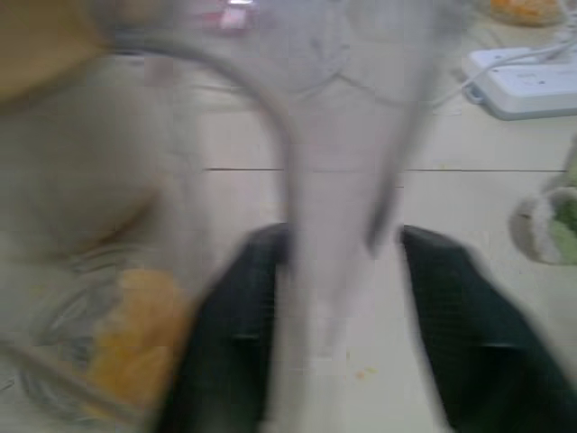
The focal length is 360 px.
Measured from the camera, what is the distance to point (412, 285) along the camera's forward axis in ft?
0.287

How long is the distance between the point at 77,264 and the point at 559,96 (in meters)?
0.421

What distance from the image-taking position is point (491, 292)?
6.8 centimetres

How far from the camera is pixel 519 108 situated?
12.88 inches

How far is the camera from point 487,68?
13.52 inches

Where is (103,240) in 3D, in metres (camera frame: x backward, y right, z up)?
(-0.225, -0.115, -0.015)

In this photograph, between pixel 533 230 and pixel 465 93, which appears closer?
pixel 533 230

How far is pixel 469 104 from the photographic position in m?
0.352

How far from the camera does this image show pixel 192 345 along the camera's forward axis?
0.061 metres

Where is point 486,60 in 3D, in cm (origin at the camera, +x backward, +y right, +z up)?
(-34.7, 19.9, 15.3)

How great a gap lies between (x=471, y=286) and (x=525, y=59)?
38.3 cm

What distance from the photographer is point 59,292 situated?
0.658ft

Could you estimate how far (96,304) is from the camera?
0.195 metres

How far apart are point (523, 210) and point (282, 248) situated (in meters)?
0.244

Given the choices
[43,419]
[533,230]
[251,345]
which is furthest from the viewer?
[533,230]

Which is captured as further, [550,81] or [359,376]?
[550,81]

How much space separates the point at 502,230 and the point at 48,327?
284 millimetres

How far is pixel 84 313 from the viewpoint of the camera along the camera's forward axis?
0.191 meters

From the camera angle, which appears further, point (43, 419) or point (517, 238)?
point (517, 238)

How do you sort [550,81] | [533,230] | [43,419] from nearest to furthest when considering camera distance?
[43,419]
[533,230]
[550,81]

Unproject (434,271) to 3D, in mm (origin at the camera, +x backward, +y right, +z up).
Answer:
(-78, 33, -12)

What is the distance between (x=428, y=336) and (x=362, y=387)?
104mm

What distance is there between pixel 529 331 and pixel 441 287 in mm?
17
